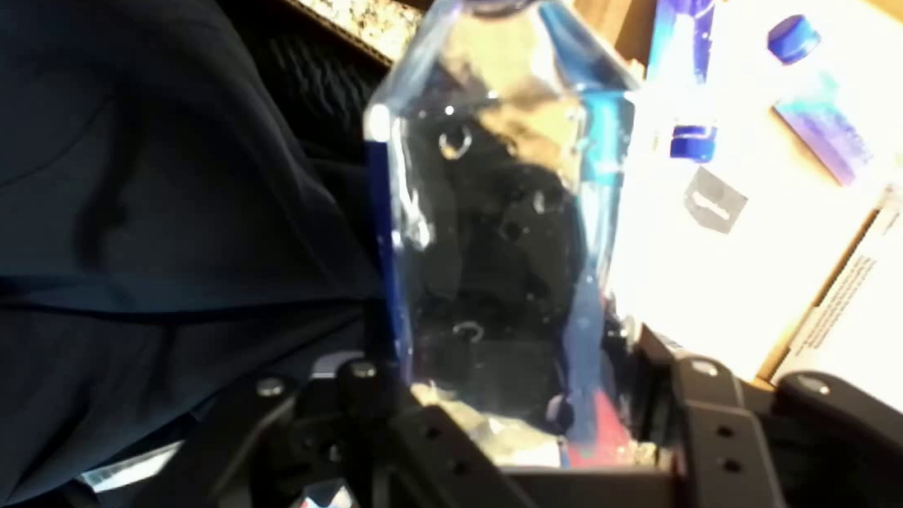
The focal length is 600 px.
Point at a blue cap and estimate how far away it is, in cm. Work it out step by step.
Position in the image: (793, 39)
Edge pixels: (779, 22), (805, 57)
Apparent size = sqrt((805 - 779)^2 + (57 - 22)^2) = 44 px
Physical size: about 3.2 cm
Distance = focal length * physical size / apparent size = 600 * 3.2 / 44 = 43.6 cm
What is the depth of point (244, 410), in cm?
10.9
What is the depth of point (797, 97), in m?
0.48
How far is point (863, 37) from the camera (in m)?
0.47
